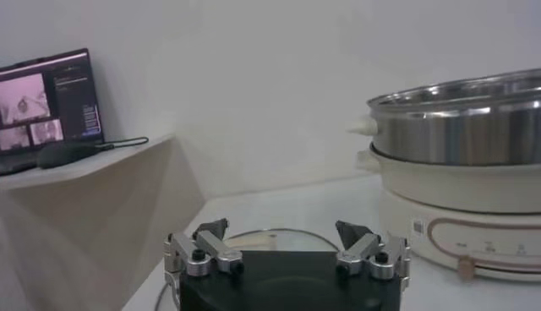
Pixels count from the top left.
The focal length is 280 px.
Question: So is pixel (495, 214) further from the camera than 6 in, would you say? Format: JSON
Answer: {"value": true}

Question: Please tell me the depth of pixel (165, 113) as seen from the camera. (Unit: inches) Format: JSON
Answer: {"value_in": 30.5}

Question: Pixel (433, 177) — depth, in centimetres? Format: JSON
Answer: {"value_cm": 34.0}

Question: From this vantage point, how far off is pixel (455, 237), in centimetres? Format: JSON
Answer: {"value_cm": 34.4}

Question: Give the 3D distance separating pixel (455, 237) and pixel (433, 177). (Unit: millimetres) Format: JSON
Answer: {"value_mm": 82}

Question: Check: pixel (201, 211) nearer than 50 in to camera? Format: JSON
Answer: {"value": true}

